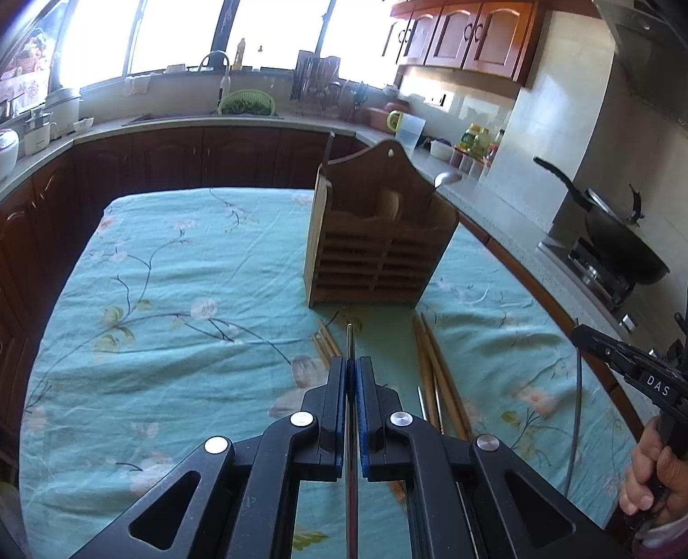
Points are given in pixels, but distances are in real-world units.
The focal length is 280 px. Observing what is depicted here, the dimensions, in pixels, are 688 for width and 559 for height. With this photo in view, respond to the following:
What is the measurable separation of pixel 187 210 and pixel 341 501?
466 millimetres

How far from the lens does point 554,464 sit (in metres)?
0.188

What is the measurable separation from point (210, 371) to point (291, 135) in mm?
1186

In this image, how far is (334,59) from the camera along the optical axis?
126.8cm

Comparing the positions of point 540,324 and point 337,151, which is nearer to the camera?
point 540,324

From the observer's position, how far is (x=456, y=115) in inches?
49.97

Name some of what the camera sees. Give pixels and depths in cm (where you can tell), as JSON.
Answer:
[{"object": "teal floral cloth", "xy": [175, 310], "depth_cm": 25.5}, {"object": "wok", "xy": [617, 238]}, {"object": "thin metal chopstick", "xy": [349, 339]}, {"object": "wooden utensil holder", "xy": [376, 261], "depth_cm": 28.6}]

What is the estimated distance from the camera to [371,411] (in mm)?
75

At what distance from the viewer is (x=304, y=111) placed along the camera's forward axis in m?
1.391

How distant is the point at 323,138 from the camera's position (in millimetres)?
1193

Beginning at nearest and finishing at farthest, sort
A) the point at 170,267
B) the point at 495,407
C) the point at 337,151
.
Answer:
the point at 495,407 → the point at 170,267 → the point at 337,151

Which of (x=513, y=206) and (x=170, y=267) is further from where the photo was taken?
(x=513, y=206)

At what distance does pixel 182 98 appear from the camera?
117.6 cm

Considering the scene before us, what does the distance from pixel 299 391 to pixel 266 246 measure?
0.222 meters

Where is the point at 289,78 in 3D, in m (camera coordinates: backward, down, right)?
(-1.332, -1.216, -0.334)

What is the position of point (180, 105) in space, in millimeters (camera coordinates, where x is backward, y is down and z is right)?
(-1194, -1049, -976)

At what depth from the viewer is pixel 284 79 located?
132.5 cm

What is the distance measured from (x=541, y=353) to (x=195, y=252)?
521 mm
